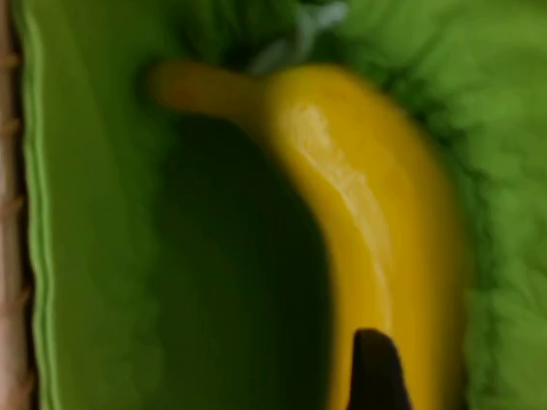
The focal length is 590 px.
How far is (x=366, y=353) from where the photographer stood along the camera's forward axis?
10.3 centimetres

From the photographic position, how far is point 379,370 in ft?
0.319

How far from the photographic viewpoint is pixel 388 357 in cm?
10.3

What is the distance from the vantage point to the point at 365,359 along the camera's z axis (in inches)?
3.96
